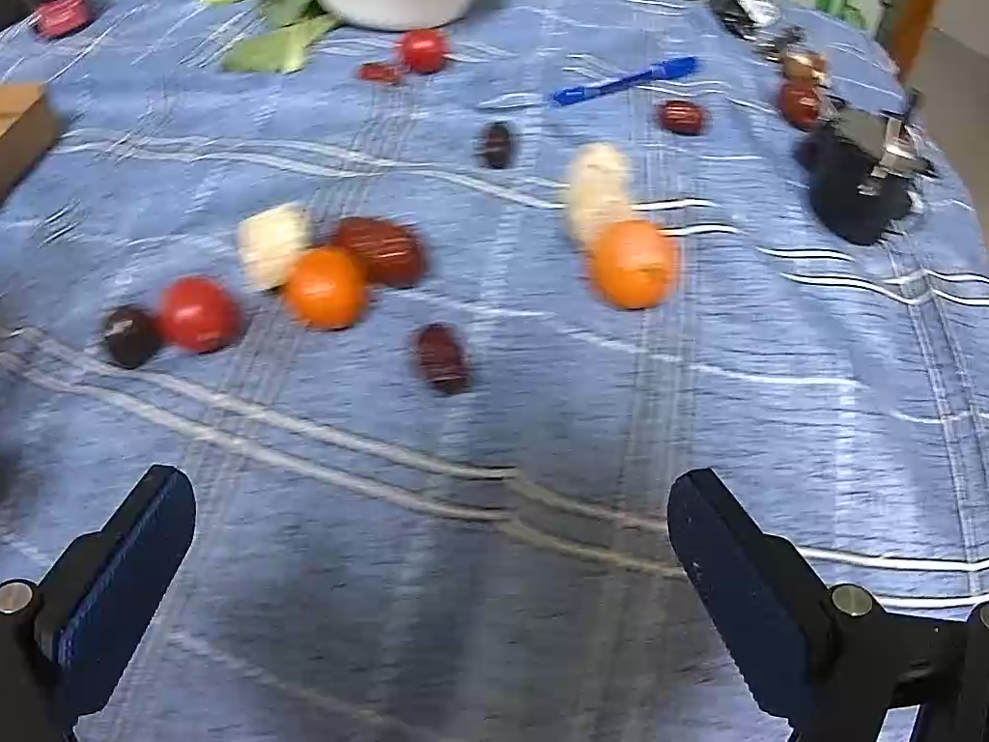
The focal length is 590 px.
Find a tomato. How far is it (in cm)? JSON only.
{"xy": [196, 313], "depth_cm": 21.3}
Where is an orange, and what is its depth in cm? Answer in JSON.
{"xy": [326, 287], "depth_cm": 22.0}
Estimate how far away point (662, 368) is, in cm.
22.0
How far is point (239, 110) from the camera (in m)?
0.337
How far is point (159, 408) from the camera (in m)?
0.211
